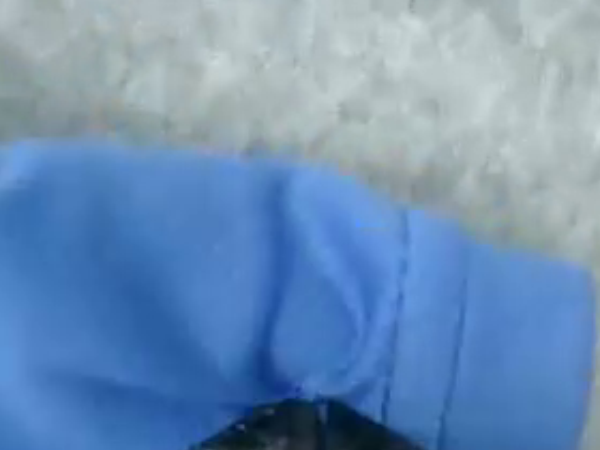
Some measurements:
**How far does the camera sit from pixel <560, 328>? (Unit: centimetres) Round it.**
12 cm

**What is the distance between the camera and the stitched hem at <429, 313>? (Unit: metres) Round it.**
0.11 m

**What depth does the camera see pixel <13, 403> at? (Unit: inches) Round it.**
5 in

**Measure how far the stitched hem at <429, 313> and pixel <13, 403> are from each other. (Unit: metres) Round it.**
0.05 m

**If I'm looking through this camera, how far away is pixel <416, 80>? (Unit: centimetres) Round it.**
12 cm

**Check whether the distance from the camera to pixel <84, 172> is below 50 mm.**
no

